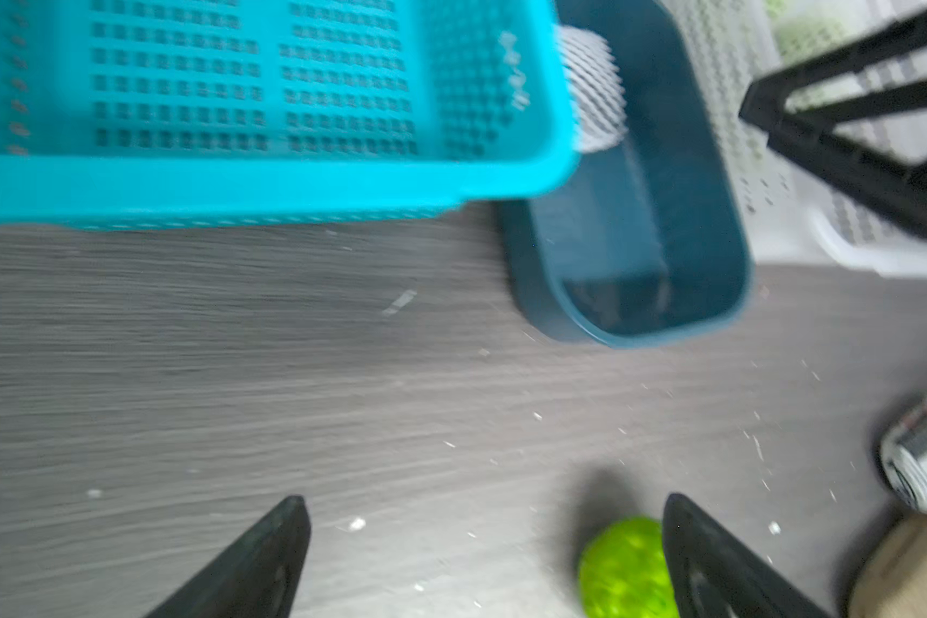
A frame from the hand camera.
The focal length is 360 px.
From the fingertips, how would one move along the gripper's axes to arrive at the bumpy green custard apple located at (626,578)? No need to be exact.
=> The bumpy green custard apple located at (626,578) is 8 centimeters right, 11 centimeters down and 5 centimeters forward.
